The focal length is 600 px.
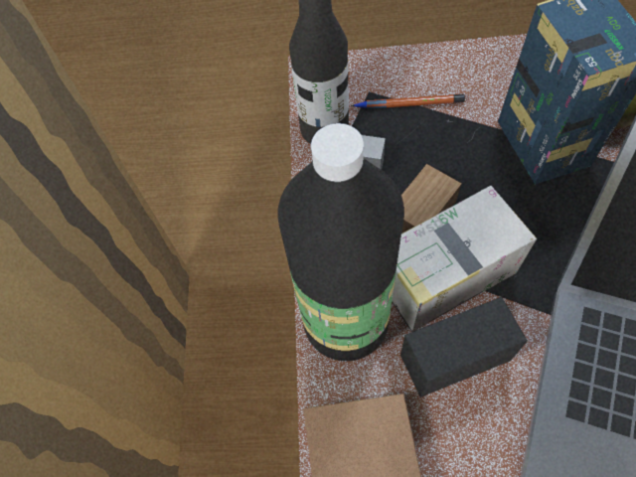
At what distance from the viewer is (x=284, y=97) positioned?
5.433 feet

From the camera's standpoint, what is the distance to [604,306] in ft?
1.992

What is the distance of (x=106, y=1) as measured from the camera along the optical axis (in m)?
1.873

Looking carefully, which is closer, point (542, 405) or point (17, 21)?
point (542, 405)

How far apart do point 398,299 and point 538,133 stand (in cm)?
22.9

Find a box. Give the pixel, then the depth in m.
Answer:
(457, 256), 0.563 m

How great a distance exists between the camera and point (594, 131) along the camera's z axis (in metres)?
0.621

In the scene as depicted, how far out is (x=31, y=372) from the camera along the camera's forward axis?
2.202 feet

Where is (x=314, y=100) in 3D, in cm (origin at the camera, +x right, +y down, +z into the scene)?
(-0.4, -14.8, 65.2)

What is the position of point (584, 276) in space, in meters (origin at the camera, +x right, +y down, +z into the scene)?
(0.257, 0.037, 0.600)

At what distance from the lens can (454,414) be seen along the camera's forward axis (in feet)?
1.910

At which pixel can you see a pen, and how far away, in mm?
(411, 101), 737 mm

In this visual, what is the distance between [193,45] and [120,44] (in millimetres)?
227

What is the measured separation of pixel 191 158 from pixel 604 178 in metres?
1.120

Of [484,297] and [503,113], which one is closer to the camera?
[484,297]

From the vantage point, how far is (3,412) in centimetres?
61.0

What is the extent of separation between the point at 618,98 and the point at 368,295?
0.320 meters

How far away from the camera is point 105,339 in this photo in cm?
89.5

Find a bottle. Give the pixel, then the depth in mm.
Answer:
(342, 244), 391 mm

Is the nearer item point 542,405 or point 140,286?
point 542,405
